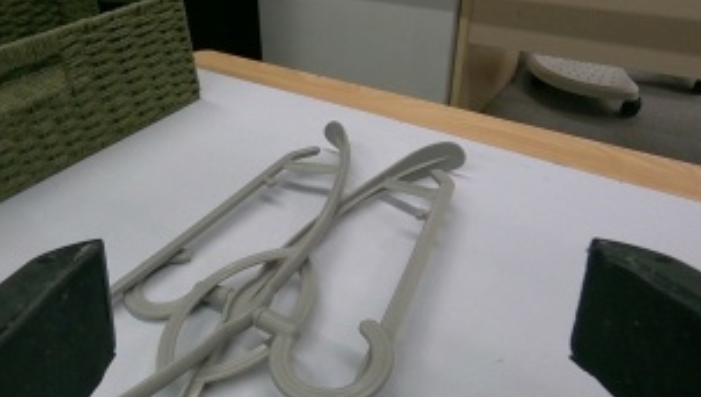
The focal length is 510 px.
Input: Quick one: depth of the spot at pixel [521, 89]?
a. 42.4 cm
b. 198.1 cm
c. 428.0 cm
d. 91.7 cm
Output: b
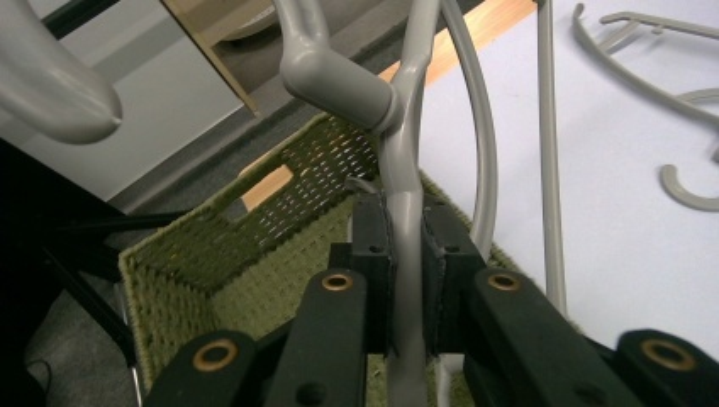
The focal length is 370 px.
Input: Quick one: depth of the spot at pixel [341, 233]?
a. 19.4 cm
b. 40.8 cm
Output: b
